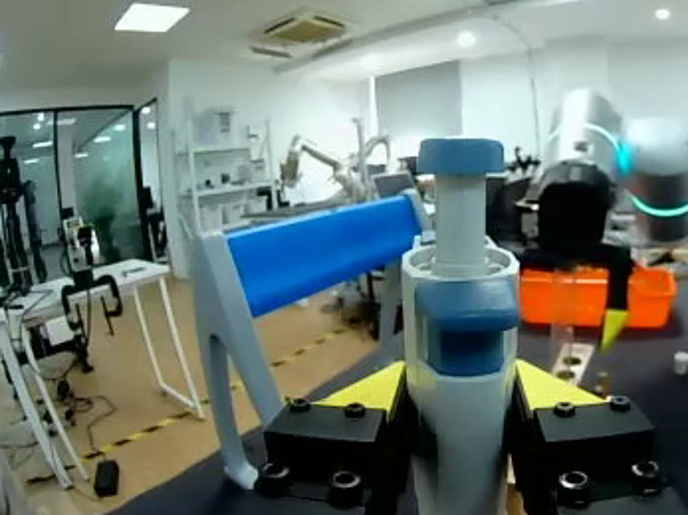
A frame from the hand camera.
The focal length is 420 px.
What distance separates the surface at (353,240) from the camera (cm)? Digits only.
42.1
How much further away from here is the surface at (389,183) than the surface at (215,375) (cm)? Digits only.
227.6
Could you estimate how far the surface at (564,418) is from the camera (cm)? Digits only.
6.6
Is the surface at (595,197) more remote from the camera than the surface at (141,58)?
No
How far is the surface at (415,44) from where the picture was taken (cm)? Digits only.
461.9
